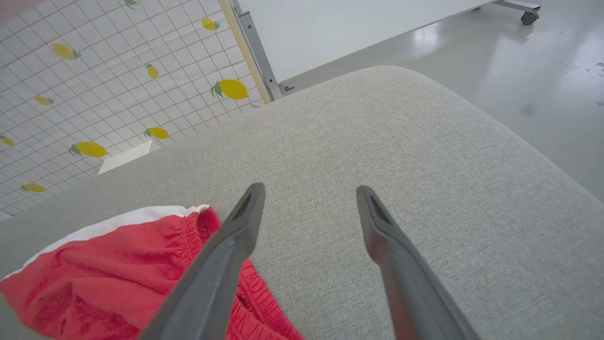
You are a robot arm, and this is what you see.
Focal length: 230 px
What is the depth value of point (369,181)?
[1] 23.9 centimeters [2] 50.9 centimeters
1
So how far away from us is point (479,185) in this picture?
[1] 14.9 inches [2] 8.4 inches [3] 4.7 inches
2
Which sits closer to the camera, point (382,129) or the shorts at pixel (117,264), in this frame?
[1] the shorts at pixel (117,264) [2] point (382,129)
1
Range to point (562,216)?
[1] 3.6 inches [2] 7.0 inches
2
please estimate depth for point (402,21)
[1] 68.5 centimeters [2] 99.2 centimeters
2
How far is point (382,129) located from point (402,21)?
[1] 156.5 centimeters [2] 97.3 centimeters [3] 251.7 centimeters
2
